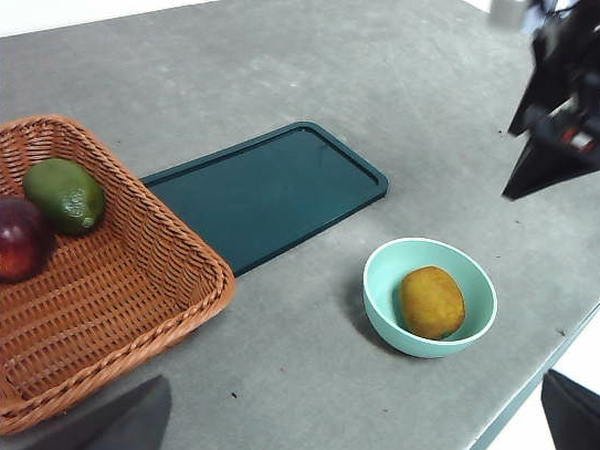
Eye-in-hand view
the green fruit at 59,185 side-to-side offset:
0.255 metres left.
